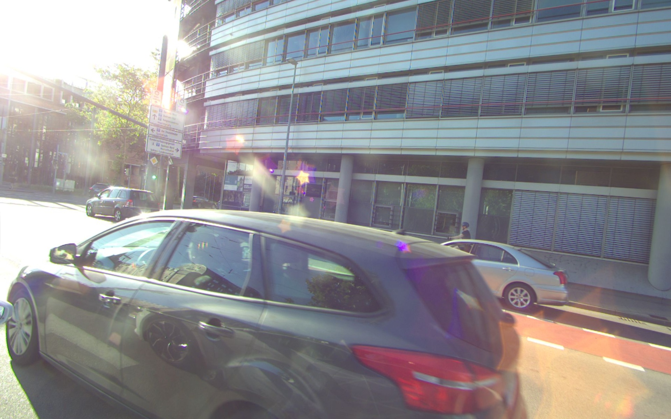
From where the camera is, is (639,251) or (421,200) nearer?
(639,251)

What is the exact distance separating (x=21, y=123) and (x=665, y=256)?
80.7 metres

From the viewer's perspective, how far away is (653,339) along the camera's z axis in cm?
704

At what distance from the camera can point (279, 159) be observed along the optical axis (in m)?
20.3

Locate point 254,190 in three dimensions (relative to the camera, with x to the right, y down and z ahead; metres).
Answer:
(-4.75, -1.59, 19.98)

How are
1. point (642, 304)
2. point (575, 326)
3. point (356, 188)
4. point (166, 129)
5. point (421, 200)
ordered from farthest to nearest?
point (166, 129) → point (356, 188) → point (421, 200) → point (642, 304) → point (575, 326)

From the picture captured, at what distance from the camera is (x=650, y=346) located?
635cm

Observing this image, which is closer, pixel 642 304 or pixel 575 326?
pixel 575 326

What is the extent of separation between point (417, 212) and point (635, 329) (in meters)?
8.89

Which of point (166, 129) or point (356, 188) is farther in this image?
point (166, 129)

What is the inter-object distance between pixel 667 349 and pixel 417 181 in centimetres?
1030

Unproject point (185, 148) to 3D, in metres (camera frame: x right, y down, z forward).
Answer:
(-11.81, -5.27, 26.89)

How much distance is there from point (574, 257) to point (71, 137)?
56.1 meters

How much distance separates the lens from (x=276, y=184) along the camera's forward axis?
70.5 ft

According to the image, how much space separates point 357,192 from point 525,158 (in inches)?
299

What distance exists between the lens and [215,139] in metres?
21.7

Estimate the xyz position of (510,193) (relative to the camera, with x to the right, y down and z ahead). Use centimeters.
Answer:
(705, -100, 1404)

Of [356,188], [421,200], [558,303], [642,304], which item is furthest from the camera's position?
[356,188]

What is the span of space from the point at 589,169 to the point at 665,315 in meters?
5.42

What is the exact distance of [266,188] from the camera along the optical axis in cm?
2085

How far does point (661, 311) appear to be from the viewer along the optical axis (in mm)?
9761

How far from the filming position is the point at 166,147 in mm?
22353

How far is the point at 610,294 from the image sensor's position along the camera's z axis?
11.5 meters
